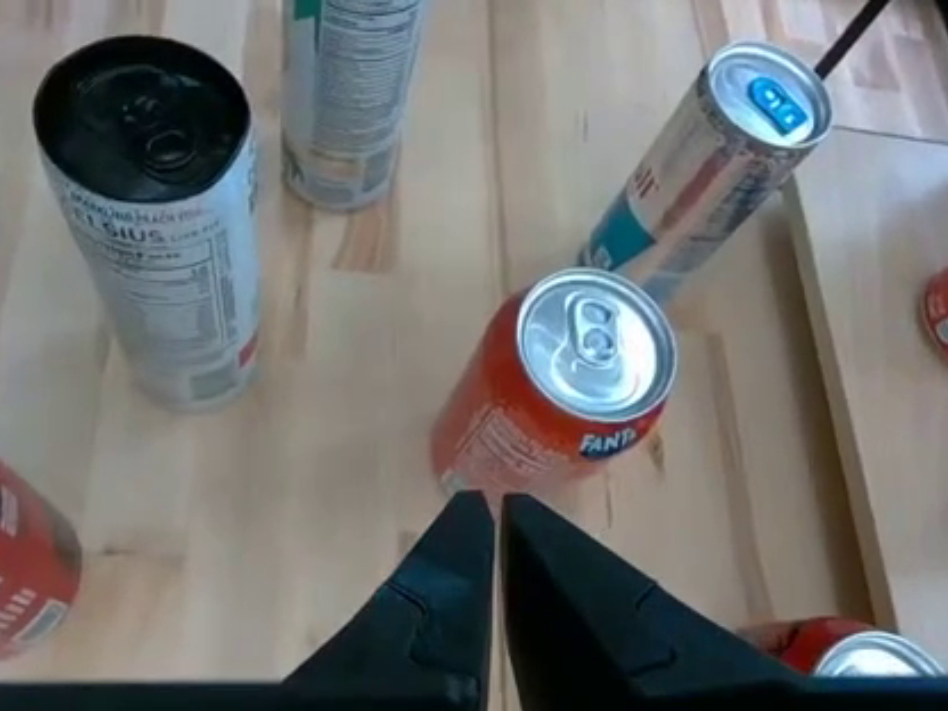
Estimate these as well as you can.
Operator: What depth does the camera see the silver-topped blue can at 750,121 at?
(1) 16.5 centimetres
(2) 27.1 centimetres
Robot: (2) 27.1 centimetres
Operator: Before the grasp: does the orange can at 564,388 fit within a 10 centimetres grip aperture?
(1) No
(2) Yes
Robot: (2) Yes
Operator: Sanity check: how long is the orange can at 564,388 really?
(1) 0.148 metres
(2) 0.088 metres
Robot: (2) 0.088 metres
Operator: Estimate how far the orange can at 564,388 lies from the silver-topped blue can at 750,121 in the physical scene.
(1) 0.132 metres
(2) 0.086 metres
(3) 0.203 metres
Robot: (1) 0.132 metres
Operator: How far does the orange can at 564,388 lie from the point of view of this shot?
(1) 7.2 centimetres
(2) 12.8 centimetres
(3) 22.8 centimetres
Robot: (3) 22.8 centimetres
